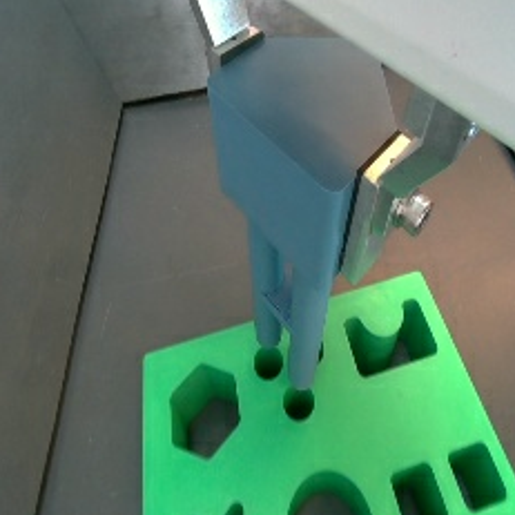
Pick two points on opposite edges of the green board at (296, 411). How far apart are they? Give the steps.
Real size ≈ 23.5 cm
Edge pixels: (143, 411), (482, 411)
Apparent size = 482 - 143 = 339 px
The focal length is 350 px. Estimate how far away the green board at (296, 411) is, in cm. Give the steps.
Depth = focal length * real size / apparent size = 350 * 23.5 / 339 = 24.3 cm
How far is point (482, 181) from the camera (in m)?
0.400
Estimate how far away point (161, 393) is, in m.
0.256
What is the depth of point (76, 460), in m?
0.286
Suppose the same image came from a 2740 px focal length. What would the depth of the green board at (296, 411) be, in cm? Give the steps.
Depth = focal length * real size / apparent size = 2740 * 23.5 / 339 = 189.9 cm
